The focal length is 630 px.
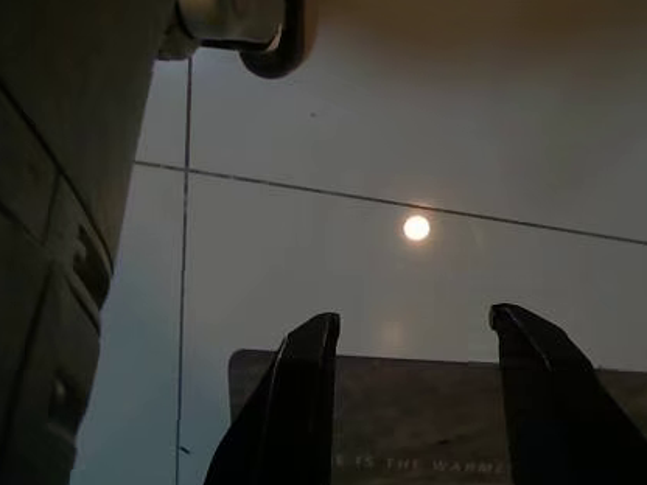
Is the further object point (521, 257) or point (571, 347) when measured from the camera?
point (521, 257)

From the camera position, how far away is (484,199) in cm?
61.3

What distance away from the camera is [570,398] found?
0.081m

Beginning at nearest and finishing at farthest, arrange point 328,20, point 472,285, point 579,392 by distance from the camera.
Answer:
point 579,392 < point 328,20 < point 472,285

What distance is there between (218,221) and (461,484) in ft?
1.526

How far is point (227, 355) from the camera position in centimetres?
73.5

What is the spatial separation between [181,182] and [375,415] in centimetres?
36.1

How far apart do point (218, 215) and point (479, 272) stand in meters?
0.277

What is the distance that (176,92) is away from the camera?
588mm

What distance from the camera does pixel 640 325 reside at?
2.194ft

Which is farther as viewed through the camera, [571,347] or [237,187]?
[237,187]

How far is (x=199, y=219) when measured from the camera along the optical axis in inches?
25.72

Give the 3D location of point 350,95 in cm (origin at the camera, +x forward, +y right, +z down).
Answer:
(57.1, 2.5, -13.4)

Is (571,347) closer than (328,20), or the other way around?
(571,347)

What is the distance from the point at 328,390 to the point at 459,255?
57.8 cm

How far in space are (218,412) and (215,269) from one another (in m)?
0.204

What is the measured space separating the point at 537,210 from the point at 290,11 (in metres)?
0.304

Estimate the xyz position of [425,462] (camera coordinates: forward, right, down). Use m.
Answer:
(0.793, 0.129, 0.278)

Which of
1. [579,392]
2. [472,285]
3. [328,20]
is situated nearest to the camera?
[579,392]

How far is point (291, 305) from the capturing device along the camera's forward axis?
27.38 inches

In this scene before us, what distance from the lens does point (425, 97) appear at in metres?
0.566

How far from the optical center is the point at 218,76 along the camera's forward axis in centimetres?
57.6

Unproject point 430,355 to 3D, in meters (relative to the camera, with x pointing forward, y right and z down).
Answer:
(0.711, 0.121, 0.127)
